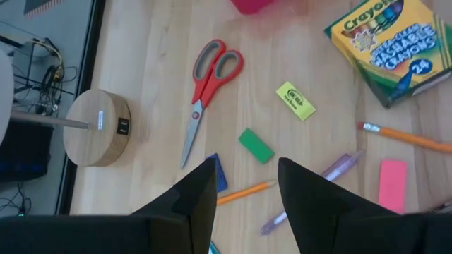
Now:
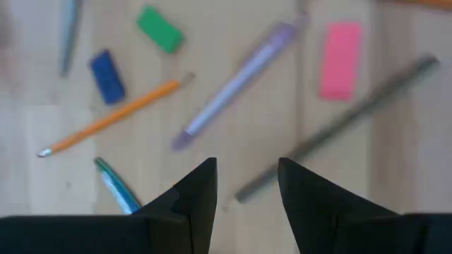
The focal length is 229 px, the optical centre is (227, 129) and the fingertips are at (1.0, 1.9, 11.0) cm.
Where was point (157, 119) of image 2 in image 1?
[251, 208]
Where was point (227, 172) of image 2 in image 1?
out of view
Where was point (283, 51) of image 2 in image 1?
[347, 174]
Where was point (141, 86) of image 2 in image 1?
[240, 183]
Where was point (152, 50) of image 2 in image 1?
[249, 159]
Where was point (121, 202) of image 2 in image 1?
out of view
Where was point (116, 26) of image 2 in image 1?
[224, 138]
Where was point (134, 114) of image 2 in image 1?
[234, 202]
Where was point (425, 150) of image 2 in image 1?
out of view
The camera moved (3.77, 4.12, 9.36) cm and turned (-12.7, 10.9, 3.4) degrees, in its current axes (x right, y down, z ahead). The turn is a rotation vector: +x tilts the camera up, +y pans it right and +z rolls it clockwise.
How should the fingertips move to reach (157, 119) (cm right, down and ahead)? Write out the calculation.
Same point in image 1: (251, 208)
Lens distortion: small
With the camera's turn undone = (251, 208) rotated by (12.7, -10.9, -3.4) degrees = (210, 154)
Shift in x = 210 - 157 = 53 px
Pixels from centre = 210 - 227 = -17 px
Depth = (focal length * move right - pixels from centre * move ahead) / shift = (229 * 3.77 - (-17) * 9.36) / 53 = (863.33 - (-159.12)) / 53 = 1022.45 / 53 = 19.3 cm
Right of the camera = (x - centre x) * depth / focal length = (157 - 227) * 19.3 / 229 = -5.9 cm
Down from the camera = (y - centre y) * depth / focal length = (119 - 129) * 19.3 / 229 = -0.8 cm
From the fingertips = (right, down, depth) - fingertips = (-5.9, -0.8, 19.3) - (1.0, 1.9, 11.0) = (-6.9, -2.7, 8.3) cm
Would closing now pinch that exact spot? no
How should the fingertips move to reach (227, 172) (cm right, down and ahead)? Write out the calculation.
Same point in image 1: out of view, so can't triangulate
Depth by eye ≈ 18.1 cm
Right of the camera = (x - centre x) * depth / focal length = (227 - 227) * 18.1 / 229 = 0.0 cm
Down from the camera = (y - centre y) * depth / focal length = (172 - 129) * 18.1 / 229 = 3.4 cm
From the fingertips = (right, down, depth) - fingertips = (0.0, 3.4, 18.1) - (1.0, 1.9, 11.0) = (-1.0, 1.5, 7.1) cm
Would closing now pinch that exact spot? no
